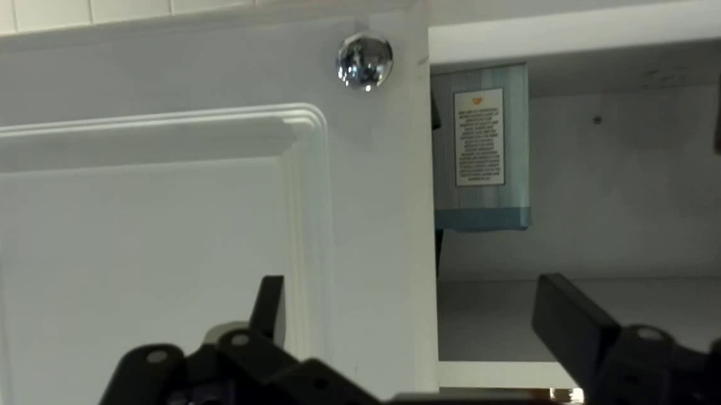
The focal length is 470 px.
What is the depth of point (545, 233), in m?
0.55
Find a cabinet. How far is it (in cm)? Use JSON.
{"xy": [627, 216], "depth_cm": 53.3}
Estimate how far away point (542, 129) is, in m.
0.54
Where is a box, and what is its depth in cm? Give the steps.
Location: (480, 159)
Endpoints: (479, 69), (483, 231)
Size in pixels = √((483 - 479)² + (231 - 69)²) = 162 px
Actual size ≈ 13.3 cm
Depth = focal length × actual size / size in pixels = 470 × 13.3 / 162 = 38.6 cm
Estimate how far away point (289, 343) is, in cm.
28.3
